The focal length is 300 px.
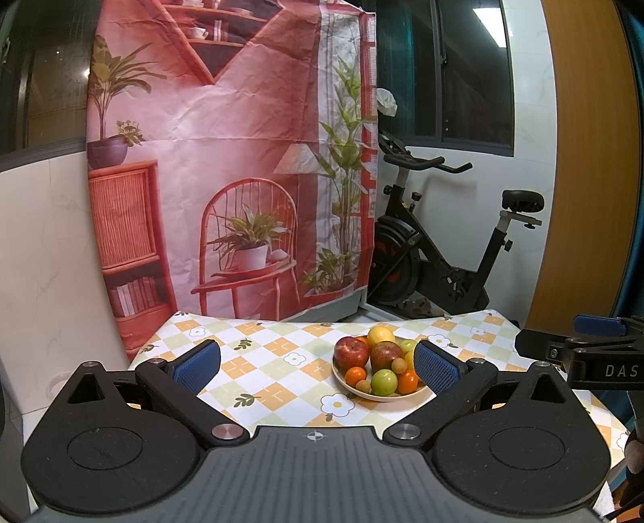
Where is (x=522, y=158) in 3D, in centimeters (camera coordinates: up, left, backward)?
(57.6, -104.8, -117.9)

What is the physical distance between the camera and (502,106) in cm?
122.8

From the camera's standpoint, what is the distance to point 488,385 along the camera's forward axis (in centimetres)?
7.6

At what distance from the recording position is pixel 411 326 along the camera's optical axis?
70.1 centimetres

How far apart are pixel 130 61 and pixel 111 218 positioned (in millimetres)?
469

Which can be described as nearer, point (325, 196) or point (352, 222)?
point (325, 196)

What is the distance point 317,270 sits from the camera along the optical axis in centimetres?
134.9

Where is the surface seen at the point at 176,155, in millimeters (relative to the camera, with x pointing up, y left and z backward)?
(348, 417, -785)

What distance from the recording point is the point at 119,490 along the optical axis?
35 millimetres

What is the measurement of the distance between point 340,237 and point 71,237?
45.51 inches

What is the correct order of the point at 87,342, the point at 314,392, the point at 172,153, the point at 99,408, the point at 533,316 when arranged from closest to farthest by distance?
the point at 99,408 < the point at 314,392 < the point at 172,153 < the point at 533,316 < the point at 87,342

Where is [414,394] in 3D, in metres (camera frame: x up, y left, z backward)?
(-0.199, -0.162, -0.444)

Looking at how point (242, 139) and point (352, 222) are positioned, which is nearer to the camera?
point (242, 139)

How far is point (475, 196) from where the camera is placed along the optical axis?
1.427 metres

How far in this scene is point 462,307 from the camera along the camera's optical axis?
1.366 m

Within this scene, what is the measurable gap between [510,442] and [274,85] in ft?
3.760

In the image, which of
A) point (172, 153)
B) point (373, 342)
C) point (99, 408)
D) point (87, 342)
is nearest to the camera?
point (99, 408)

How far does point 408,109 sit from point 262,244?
56.79 inches

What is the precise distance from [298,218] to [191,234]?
44.8 centimetres

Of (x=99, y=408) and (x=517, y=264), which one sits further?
(x=517, y=264)

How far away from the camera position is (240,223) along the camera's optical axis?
101.5 cm

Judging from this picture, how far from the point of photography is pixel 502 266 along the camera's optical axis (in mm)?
1406

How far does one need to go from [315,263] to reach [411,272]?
21.54 inches
